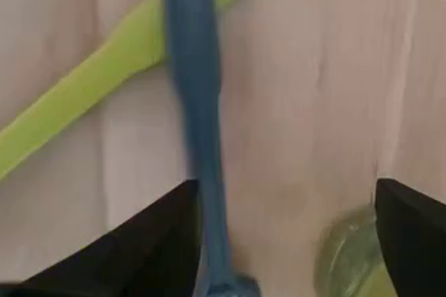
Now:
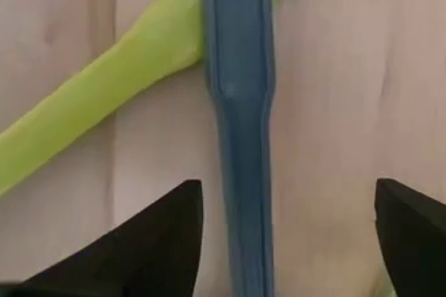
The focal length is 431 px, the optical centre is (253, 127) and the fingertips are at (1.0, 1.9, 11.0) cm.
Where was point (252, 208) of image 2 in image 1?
[209, 172]
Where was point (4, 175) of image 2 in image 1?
[21, 147]
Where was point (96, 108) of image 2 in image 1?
[85, 98]
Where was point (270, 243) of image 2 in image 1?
[223, 197]
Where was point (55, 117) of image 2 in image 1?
[56, 103]
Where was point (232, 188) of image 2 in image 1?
[193, 157]
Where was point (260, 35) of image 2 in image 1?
[210, 39]
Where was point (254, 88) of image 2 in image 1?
[207, 81]
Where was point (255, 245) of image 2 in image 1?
[212, 199]
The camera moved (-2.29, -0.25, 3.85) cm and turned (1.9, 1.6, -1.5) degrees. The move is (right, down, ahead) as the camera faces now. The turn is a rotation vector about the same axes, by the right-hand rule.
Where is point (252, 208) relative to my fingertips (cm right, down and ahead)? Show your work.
Match in image 1: (209, 172)
Lens distortion: small
Without the rotation = (209, 172) rotated by (-1.9, -1.6, 1.5) degrees = (195, 185)
Shift in x = 195 - 252 = -57 px
Pixels from centre = 195 - 253 = -58 px
Depth = (focal length * move right - pixels from centre * move ahead) / shift = (431 * (-2.29) - (-58) * 3.85) / (-57) = (-986.99 - (-223.3)) / (-57) = -763.69 / (-57) = 13.4 cm
Right of the camera = (x - centre x) * depth / focal length = (252 - 253) * 13.4 / 431 = 0.0 cm
Down from the camera = (y - centre y) * depth / focal length = (208 - 127) * 13.4 / 431 = 2.5 cm
Offset = (right, down, depth) - fingertips = (0.0, 2.5, 13.4) - (1.0, 1.9, 11.0) = (-1.0, 0.6, 2.4) cm
Between the fingers? no
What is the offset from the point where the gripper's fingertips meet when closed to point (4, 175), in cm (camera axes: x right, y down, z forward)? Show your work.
Match in image 1: (21, 147)
Lens distortion: small
Without the rotation = (21, 147) rotated by (-1.9, -1.6, 1.5) degrees = (4, 155)
Shift in y = 155 - 175 = -20 px
Pixels from centre = 155 - 127 = 28 px
Depth = (focal length * move down - pixels from centre * move ahead) / shift = (431 * (-0.25) - 28 * 3.85) / (-20) = (-107.75 - 107.8) / (-20) = -215.55 / (-20) = 10.8 cm
Right of the camera = (x - centre x) * depth / focal length = (4 - 253) * 10.8 / 431 = -6.2 cm
Down from the camera = (y - centre y) * depth / focal length = (175 - 127) * 10.8 / 431 = 1.2 cm
Offset = (right, down, depth) - fingertips = (-6.2, 1.2, 10.8) - (1.0, 1.9, 11.0) = (-7.2, -0.7, -0.2) cm
Between the fingers? no
